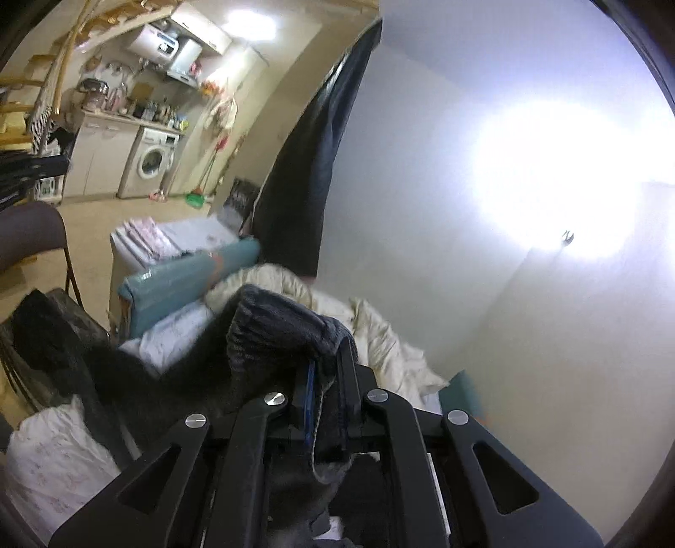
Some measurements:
Could you estimate how far the spot at pixel (457, 342) is from the camera?
1. 1.05 meters 2. 1.71 meters
2.
Give the depth of the spot at pixel (230, 223) relative to the camera.
1. 1.57 meters 2. 2.22 meters
1.
How much distance separates the camera from the spot at pixel (444, 150)?
1. 0.83 meters 2. 1.36 meters 3. 2.23 meters
2.
i need the depth for the spot at pixel (292, 267)
1. 0.24 meters 2. 1.44 meters 3. 0.79 meters 4. 0.44 meters
2.
How far does the spot at pixel (335, 221) lie from the point of view of this shot?
1. 1.65 meters 2. 2.93 meters
1.
